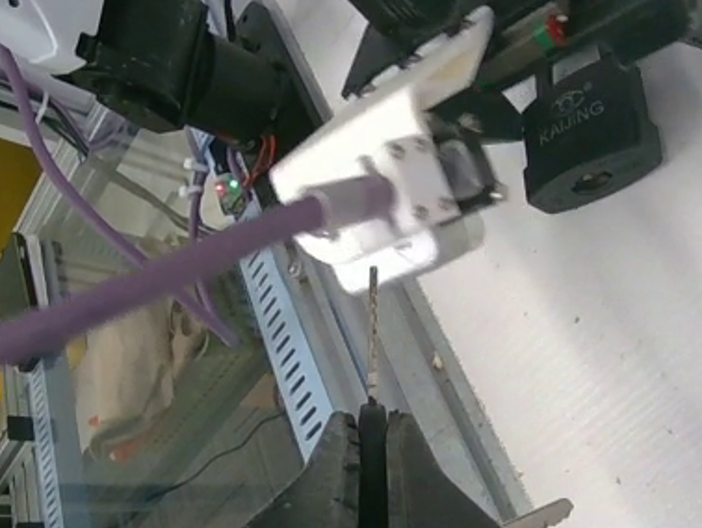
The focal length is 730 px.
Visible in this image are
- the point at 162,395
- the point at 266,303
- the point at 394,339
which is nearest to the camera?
the point at 394,339

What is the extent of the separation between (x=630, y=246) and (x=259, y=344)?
28.3 centimetres

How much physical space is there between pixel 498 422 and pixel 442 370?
0.155 feet

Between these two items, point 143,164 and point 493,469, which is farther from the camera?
point 143,164

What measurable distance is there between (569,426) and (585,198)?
0.099m

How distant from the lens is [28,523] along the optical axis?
0.696 metres

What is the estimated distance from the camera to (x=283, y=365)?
46.5cm

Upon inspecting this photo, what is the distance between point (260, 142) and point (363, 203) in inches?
14.12

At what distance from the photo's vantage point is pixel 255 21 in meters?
0.569

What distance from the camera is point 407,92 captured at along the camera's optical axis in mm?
185

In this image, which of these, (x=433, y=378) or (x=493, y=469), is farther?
(x=433, y=378)

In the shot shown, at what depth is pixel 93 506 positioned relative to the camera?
692mm

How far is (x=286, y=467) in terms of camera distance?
44.7 cm

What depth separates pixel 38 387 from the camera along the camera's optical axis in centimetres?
77.9

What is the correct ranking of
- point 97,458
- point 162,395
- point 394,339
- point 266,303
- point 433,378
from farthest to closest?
point 162,395, point 97,458, point 266,303, point 394,339, point 433,378

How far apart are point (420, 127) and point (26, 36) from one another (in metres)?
0.311

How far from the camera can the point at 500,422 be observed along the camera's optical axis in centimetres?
32.6

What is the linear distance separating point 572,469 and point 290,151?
0.964ft

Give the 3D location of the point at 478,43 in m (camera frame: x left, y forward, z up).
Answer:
(-0.035, 0.206, 0.061)

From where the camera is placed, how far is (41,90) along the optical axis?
0.805m

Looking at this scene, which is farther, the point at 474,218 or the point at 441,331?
the point at 441,331

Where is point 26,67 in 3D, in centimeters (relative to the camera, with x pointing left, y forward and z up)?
(33.4, 78.3, 20.1)

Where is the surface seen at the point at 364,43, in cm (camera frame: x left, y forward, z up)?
(-0.5, 26.0, 7.6)
